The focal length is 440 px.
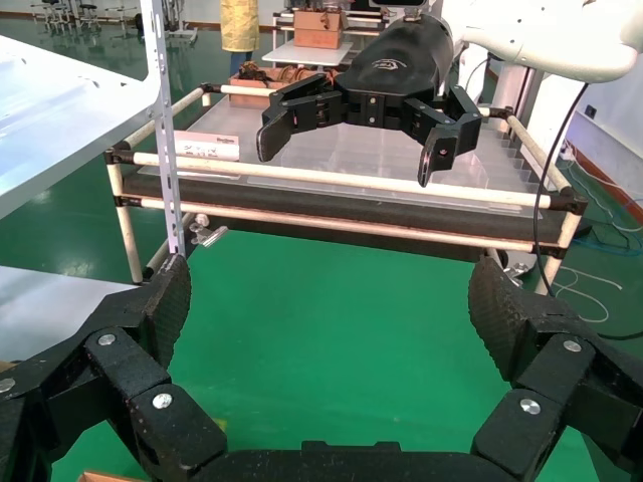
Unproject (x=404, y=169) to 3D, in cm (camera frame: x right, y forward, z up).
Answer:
(22.0, 117.7, 19.2)

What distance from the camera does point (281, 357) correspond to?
0.59 metres

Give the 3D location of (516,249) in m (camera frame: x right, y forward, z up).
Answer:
(0.430, 0.975, -0.019)

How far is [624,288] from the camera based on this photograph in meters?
2.02

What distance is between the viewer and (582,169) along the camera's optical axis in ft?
10.02

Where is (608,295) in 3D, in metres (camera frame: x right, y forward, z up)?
(1.274, 1.966, -0.244)

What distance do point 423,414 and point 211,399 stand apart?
0.857 feet

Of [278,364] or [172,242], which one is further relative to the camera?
[172,242]

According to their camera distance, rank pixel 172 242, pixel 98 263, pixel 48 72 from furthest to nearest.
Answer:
pixel 98 263 → pixel 172 242 → pixel 48 72

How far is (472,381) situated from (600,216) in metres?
2.46

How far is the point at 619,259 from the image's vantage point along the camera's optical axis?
7.278 feet

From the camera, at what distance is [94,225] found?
2.24 meters

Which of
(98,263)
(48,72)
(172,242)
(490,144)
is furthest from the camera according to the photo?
(98,263)

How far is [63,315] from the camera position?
0.80 m

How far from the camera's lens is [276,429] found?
50.4 cm

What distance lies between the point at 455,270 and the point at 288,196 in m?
0.43

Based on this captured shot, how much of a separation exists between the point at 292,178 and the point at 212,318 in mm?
472

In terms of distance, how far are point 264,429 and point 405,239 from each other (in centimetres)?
62.9

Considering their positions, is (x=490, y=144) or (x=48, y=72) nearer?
(x=48, y=72)

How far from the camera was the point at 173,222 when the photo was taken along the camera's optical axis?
29.77 inches

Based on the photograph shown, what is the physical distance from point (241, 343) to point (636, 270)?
224.8 centimetres

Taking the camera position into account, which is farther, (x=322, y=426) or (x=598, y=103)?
(x=598, y=103)

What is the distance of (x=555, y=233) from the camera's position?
92.0cm
